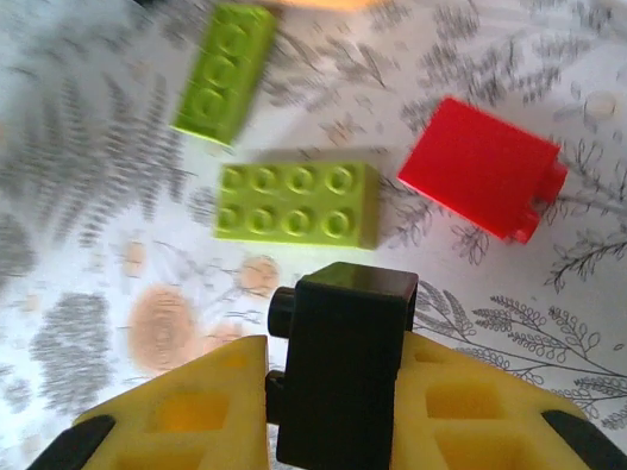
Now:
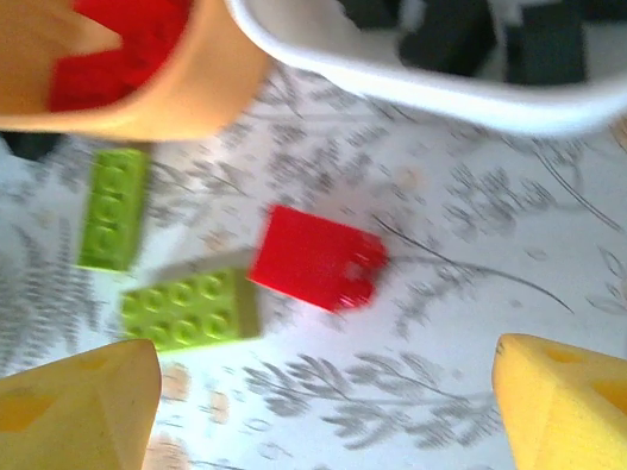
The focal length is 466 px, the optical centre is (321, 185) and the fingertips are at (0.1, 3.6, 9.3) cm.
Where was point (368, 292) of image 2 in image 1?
[534, 227]
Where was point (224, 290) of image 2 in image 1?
[352, 187]
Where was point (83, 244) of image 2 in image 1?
[184, 105]
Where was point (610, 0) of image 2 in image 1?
out of view
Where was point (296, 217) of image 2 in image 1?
[474, 116]
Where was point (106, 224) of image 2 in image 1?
[214, 87]
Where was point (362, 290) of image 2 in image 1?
[532, 223]
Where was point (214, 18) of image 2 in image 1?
out of view
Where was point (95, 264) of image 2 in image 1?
[194, 130]
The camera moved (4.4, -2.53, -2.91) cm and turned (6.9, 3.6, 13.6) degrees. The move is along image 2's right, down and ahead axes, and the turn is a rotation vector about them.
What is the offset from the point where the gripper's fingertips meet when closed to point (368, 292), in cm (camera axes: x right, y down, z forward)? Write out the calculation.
Same point in image 1: (534, 227)
Lens distortion: small
Corrected for the turn = (534, 227) rotated by (-6.9, -3.6, -13.6) degrees = (512, 234)
Shift in x = 512 − 368 = 144 px
Pixels from centre = 512 − 321 = 191 px
Depth = (focal length × move right − pixels from centre × move ahead) ÷ shift = (466 × 4.4 − 191 × (-2.91)) ÷ 144 = (2050.4 − (-555.81)) ÷ 144 = 2606.21 ÷ 144 = 18.1 cm
Right of the camera = (x − centre x) × depth ÷ focal length = (368 − 321) × 18.1 ÷ 466 = 1.8 cm
Down from the camera = (y − centre y) × depth ÷ focal length = (292 − 185) × 18.1 ÷ 466 = 4.2 cm
From the fingertips = (right, down, depth) − fingertips = (1.8, 4.2, 18.1) − (0.1, 3.6, 9.3) = (1.7, 0.6, 8.8) cm
Would the fingertips close on that exact spot? no
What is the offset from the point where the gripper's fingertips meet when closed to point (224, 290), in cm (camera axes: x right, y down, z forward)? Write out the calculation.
Same point in image 1: (352, 187)
Lens distortion: small
Corrected for the turn = (352, 187) rotated by (-6.9, -3.6, -13.6) degrees = (329, 239)
Shift in x = 329 − 224 = 105 px
Pixels from centre = 329 − 321 = 8 px
Depth = (focal length × move right − pixels from centre × move ahead) ÷ shift = (466 × 4.4 − 8 × (-2.91)) ÷ 105 = (2050.4 − (-23.28)) ÷ 105 = 2073.68 ÷ 105 = 19.7 cm
Right of the camera = (x − centre x) × depth ÷ focal length = (224 − 321) × 19.7 ÷ 466 = -4.1 cm
Down from the camera = (y − centre y) × depth ÷ focal length = (290 − 185) × 19.7 ÷ 466 = 4.4 cm
From the fingertips = (right, down, depth) − fingertips = (-4.1, 4.4, 19.7) − (0.1, 3.6, 9.3) = (-4.2, 0.8, 10.4) cm
Would the fingertips close on that exact spot? no
